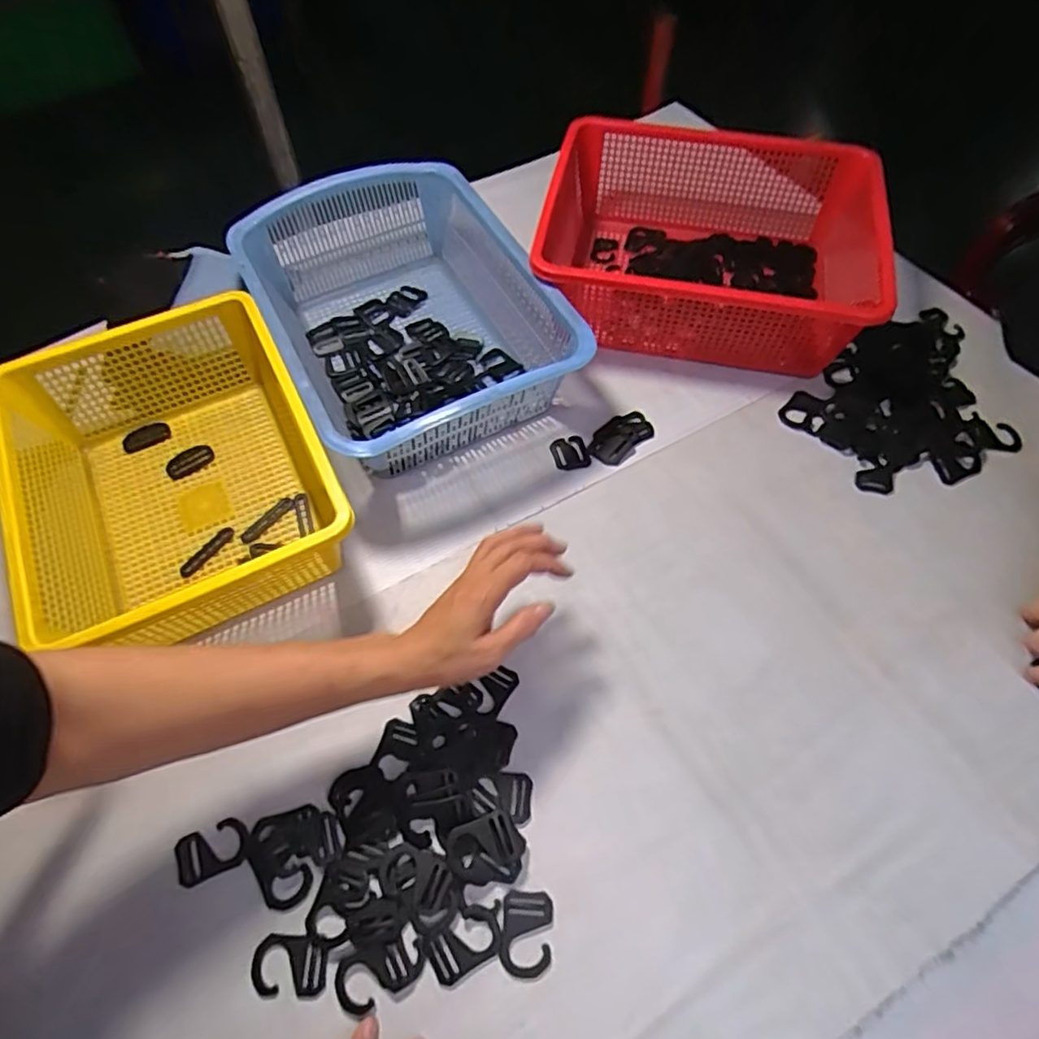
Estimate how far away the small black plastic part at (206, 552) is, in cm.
58.5
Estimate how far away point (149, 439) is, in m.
0.64
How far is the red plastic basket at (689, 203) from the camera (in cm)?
69.8
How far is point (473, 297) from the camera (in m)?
0.61
